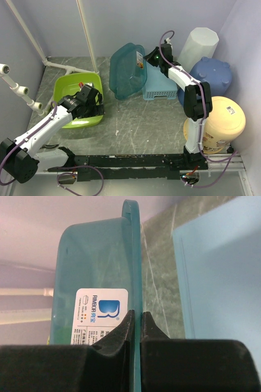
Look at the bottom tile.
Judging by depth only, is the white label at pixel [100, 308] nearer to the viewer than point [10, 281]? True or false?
true

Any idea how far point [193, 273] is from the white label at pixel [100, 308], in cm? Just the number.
11.4

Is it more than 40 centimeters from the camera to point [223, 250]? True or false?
false

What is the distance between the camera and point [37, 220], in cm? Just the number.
38.7

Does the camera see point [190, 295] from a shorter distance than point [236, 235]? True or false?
false

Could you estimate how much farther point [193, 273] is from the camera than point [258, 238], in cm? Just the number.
5.0

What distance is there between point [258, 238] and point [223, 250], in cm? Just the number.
3.2

